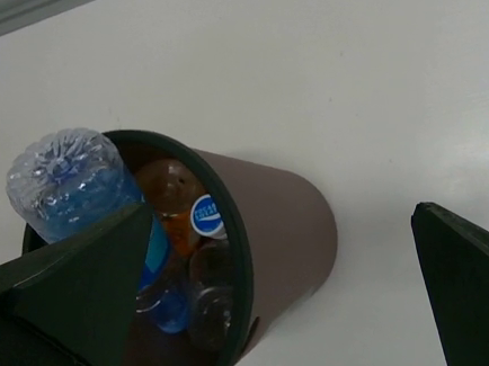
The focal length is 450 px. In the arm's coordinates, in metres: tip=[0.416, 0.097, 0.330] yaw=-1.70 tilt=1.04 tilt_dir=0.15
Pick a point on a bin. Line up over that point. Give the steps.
Bin: at (276, 215)
Going straight down, the gripper lands at: (420, 204)
Error right in the picture ≈ -0.083 m
Error up in the picture ≈ -0.007 m
Picture right, in the arm's axes = (cos(yaw), sin(yaw)) = (cos(-1.70), sin(-1.70)) = (-0.129, -0.992)
Picture up, in the arm's axes = (-sin(yaw), cos(yaw)) = (0.992, -0.129)
Move = error right · picture right + error up · picture up = -0.083 · (-0.129, -0.992) + (-0.007) · (0.992, -0.129) = (0.004, 0.083) m
Goal = tip + move = (0.416, 0.097) + (0.004, 0.083) = (0.420, 0.180) m
Length of the move = √(0.004² + 0.083²) = 0.083 m
Lined up before the move (within 0.02 m)? 0.083 ≥ 0.02, so no
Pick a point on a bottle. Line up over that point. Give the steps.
Bottle: at (71, 180)
Going straight down, the gripper lands at: (420, 204)
Error right in the picture ≈ -0.155 m
Error up in the picture ≈ 0.016 m
Picture right, in the arm's axes = (cos(yaw), sin(yaw)) = (cos(-1.70), sin(-1.70)) = (-0.129, -0.992)
Picture up, in the arm's axes = (-sin(yaw), cos(yaw)) = (0.992, -0.129)
Move = error right · picture right + error up · picture up = -0.155 · (-0.129, -0.992) + 0.016 · (0.992, -0.129) = (0.036, 0.152) m
Goal = tip + move = (0.416, 0.097) + (0.036, 0.152) = (0.452, 0.249) m
Length of the move = √(0.036² + 0.152²) = 0.156 m
Lined up before the move (within 0.02 m)? 0.156 ≥ 0.02, so no
